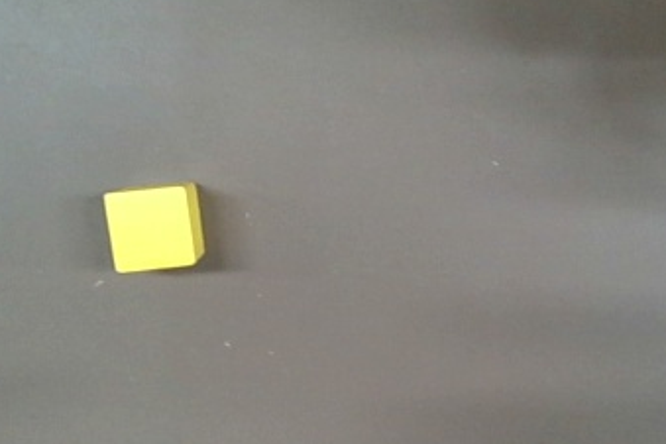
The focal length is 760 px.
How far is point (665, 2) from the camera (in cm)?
51.6
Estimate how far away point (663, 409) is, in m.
0.57
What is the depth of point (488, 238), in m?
0.54
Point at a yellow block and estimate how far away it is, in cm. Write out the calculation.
Position in the image: (156, 222)
Opposite edges: (111, 232), (199, 224)
Size in the image = sqrt((199 - 111)**2 + (232 - 224)**2) = 88 px
Actual size ~ 5.3 cm
Distance from the camera = focal length * actual size / size in the image = 760 * 5.3 / 88 = 45.8 cm
